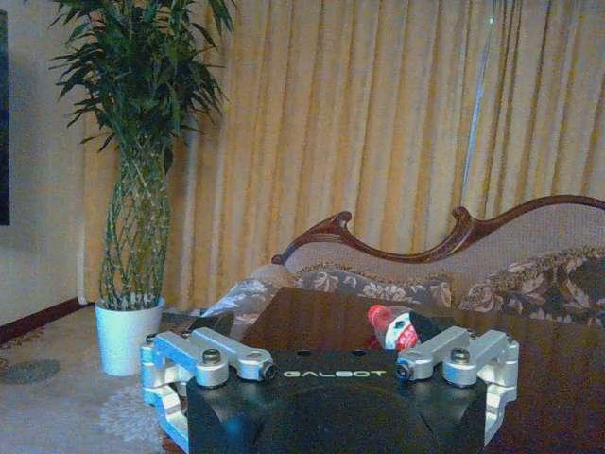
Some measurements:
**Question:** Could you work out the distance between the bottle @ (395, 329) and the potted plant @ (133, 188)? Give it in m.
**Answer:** Roughly 1.65 m

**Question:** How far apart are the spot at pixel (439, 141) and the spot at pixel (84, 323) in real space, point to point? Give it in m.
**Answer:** Roughly 2.46 m

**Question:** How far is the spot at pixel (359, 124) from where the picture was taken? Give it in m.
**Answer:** Roughly 2.26 m

